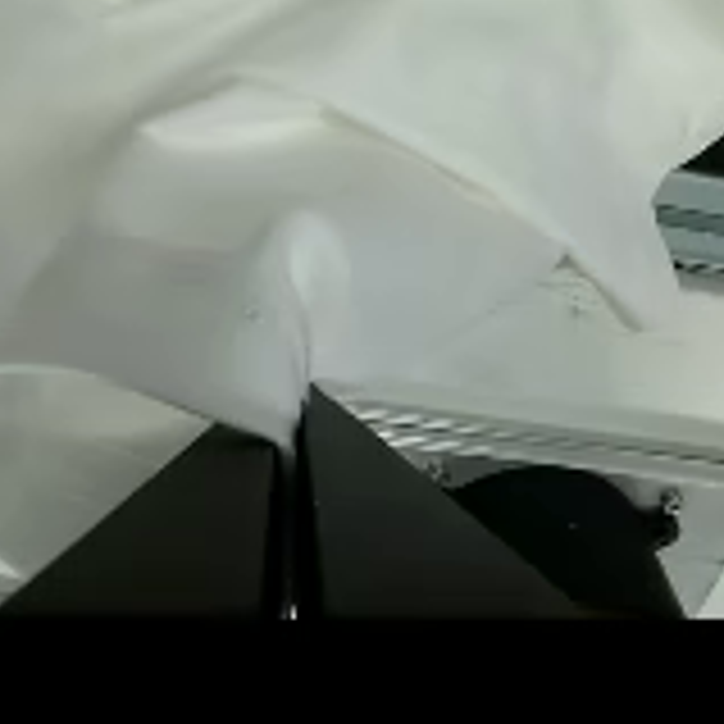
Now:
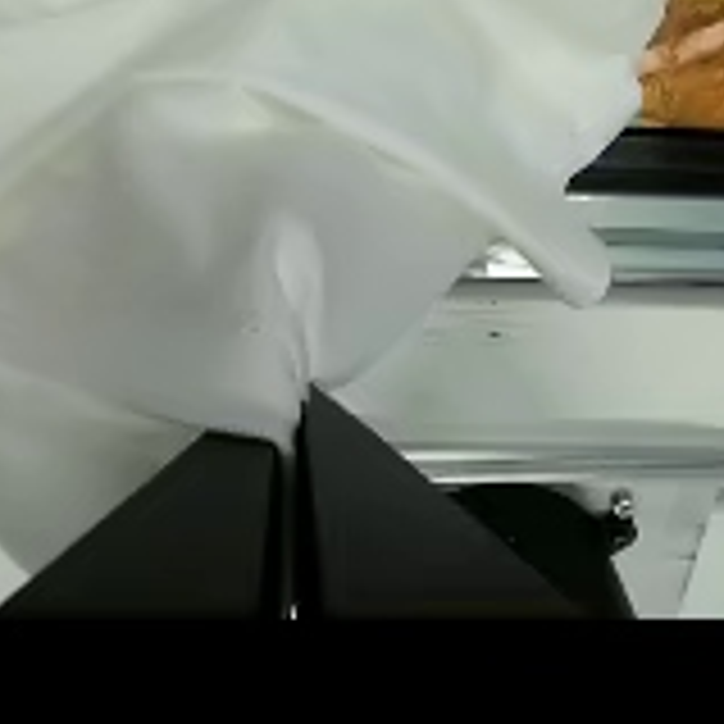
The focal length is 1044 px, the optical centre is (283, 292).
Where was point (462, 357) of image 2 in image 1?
[536, 331]
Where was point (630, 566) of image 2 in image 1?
[672, 564]
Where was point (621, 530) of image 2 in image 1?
[666, 529]
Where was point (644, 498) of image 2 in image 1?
[692, 500]
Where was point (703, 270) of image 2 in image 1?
out of view
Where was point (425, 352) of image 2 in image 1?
[500, 321]
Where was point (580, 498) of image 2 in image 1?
[631, 492]
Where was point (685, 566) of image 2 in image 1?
[715, 570]
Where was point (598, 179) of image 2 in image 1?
[717, 161]
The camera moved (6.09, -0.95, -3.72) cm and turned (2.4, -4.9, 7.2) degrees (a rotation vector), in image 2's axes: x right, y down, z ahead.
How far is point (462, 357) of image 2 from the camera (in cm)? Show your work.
Match in image 1: (536, 331)
Lens distortion: small
With the camera's turn undone = (536, 331) rotated by (-2.4, 4.9, -7.2) degrees = (639, 338)
Parallax in x = 639 - 462 = 177 px
Pixels from centre = 639 - 283 = 356 px
Depth = (focal length * move right - pixels from centre * move ahead) / parallax = (1044 * 6.09 - 356 * (-3.72)) / 177 = (6357.96 - (-1324.32)) / 177 = 7682.28 / 177 = 43.4 cm
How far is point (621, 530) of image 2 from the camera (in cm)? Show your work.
Match in image 1: (666, 529)
Lens distortion: small
With the camera's turn undone = (666, 529) rotated by (-2.4, 4.9, -7.2) degrees = (806, 527)
Parallax in x = 806 - 621 = 185 px
Pixels from centre = 806 - 283 = 523 px
Depth = (focal length * move right - pixels from centre * move ahead) / parallax = (1044 * 6.09 - 523 * (-3.72)) / 185 = (6357.96 - (-1945.56)) / 185 = 8303.52 / 185 = 44.9 cm
